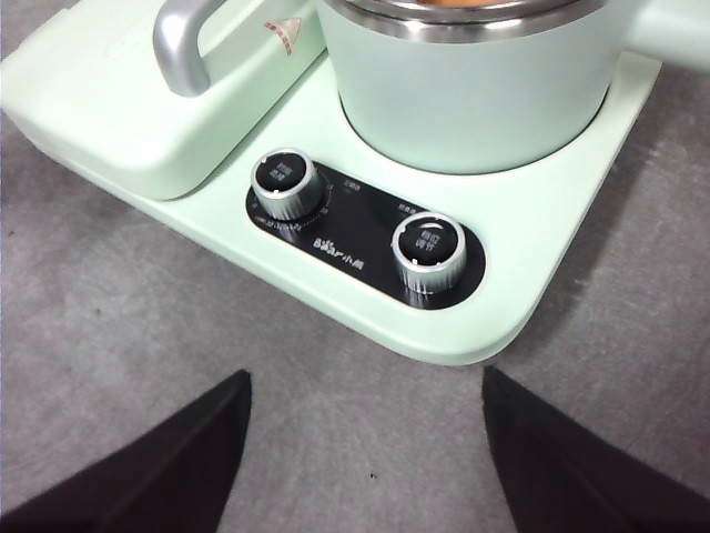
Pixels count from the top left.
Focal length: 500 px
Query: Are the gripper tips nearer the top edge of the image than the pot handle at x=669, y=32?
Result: No.
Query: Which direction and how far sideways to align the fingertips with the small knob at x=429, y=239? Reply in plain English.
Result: My estimate is 2.9 cm to the right.
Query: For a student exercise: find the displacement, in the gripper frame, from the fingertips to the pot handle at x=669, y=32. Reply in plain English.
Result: Move 12.8 cm to the right, 8.7 cm up and 12.8 cm forward.
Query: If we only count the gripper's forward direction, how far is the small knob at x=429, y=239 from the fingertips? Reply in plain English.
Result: 10.8 cm or so.
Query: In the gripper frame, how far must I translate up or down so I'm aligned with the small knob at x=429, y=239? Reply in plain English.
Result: Estimate: 0.2 cm up.
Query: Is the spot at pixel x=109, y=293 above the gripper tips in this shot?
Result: Yes.
